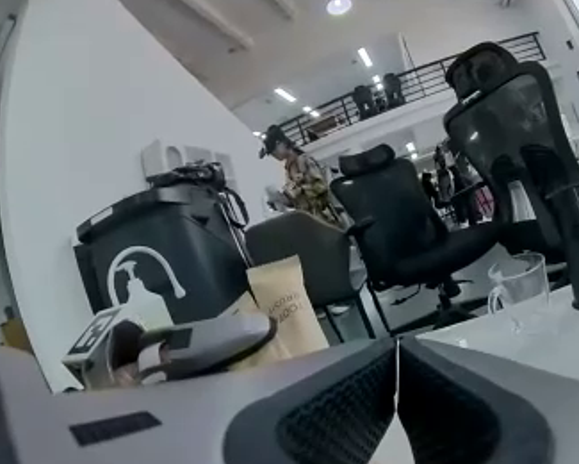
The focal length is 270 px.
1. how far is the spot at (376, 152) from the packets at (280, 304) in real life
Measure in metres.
Best guess: 1.47 m.
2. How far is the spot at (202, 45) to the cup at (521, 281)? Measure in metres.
I'd say 7.19 m.
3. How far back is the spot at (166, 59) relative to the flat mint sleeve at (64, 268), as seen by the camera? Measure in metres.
I can't answer that: there isn't a flat mint sleeve in the photo.
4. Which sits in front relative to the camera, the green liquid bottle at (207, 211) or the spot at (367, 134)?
I don't see a green liquid bottle.
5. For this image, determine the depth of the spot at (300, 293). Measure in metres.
About 0.23 m.
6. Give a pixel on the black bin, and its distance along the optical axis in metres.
(155, 266), 0.98 m
